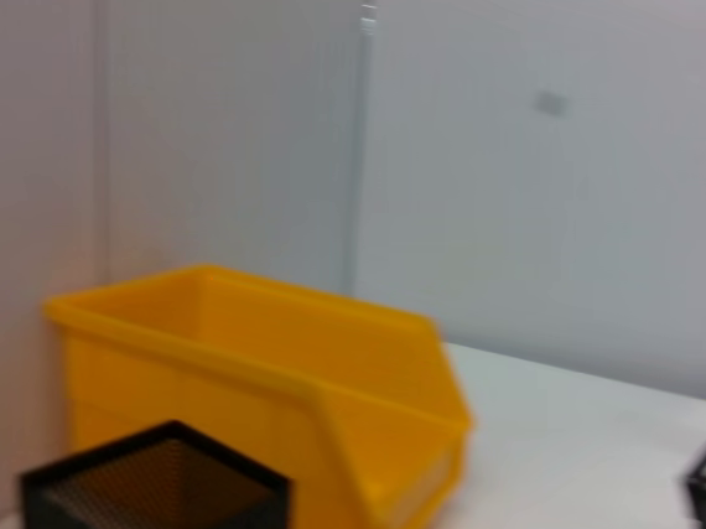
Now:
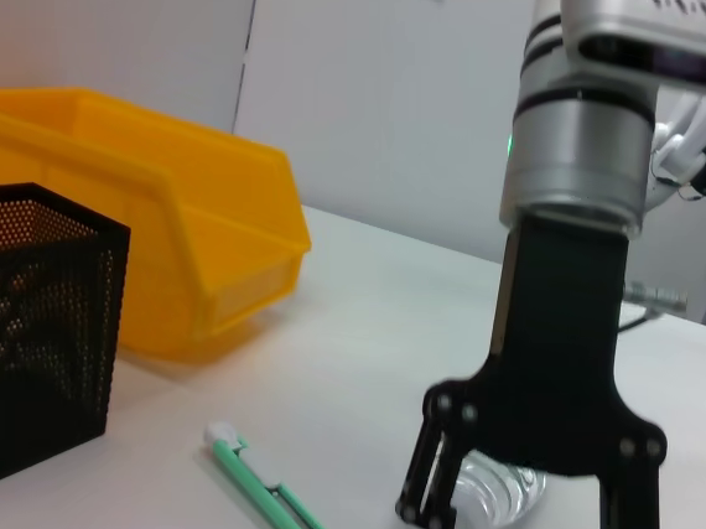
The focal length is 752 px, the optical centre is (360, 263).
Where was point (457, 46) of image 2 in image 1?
[586, 157]
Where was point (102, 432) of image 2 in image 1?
out of view
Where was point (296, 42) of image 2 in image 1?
[410, 172]
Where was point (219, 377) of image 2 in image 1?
out of view
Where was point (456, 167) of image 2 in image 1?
[599, 285]
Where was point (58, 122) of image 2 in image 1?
[186, 305]
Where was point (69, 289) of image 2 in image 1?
out of view
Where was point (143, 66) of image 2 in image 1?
[262, 225]
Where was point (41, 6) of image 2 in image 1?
[163, 190]
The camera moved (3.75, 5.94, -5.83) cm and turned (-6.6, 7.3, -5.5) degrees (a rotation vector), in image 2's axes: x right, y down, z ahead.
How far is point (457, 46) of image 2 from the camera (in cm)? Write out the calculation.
In image 1: (586, 157)
Lens distortion: small
Without the rotation = (586, 157) rotated by (6.6, -7.3, 5.5) degrees = (502, 89)
Shift in x = 502 - 457 = 45 px
Pixels from centre = 502 - 360 = 142 px
Depth = (focal length × move right - pixels from centre × move ahead) / shift = (752 × 3.75 - 142 × (-5.83)) / 45 = (2820 - (-827.86)) / 45 = 3647.86 / 45 = 81.1 cm
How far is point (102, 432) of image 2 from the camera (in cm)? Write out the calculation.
In image 1: out of view, so can't triangulate
Depth ≈ 37.7 cm
